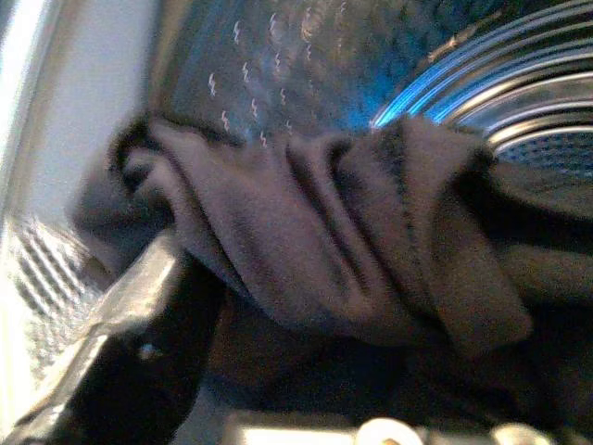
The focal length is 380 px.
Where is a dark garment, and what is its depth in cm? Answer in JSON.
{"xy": [390, 236], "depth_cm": 6.3}
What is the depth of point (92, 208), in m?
0.09
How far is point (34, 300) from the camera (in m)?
0.21
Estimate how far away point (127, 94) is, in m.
0.28
